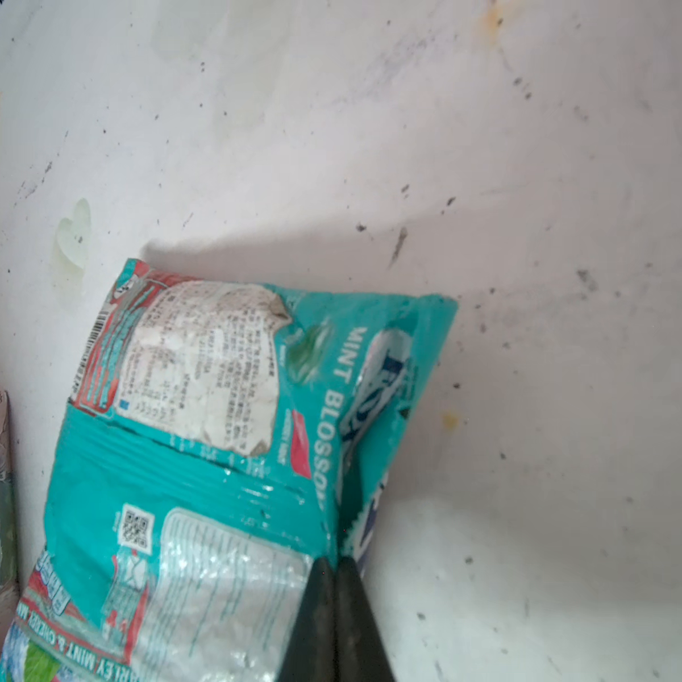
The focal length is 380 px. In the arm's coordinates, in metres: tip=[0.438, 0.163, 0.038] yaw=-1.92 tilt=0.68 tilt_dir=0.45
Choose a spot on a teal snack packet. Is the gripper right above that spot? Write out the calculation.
Teal snack packet: pixel (247, 391)
Spot straight below the gripper: (378, 532)
Error right in the image ≈ -0.020 m
Error up in the image ≈ 0.043 m
Image right, in the arm's axes = (cos(yaw), sin(yaw)) = (cos(-1.92), sin(-1.92)) = (-0.342, -0.940)
Image up, in the arm's axes = (-sin(yaw), cos(yaw)) = (0.940, -0.342)
Move = error right · image right + error up · image up = -0.020 · (-0.342, -0.940) + 0.043 · (0.940, -0.342) = (0.047, 0.004) m
Target = tip + move = (0.438, 0.163) + (0.047, 0.004) = (0.485, 0.167) m
Length of the move = √(0.047² + 0.004²) = 0.047 m
Lined up (within 0.02 m)? 0.047 ≥ 0.02, so no
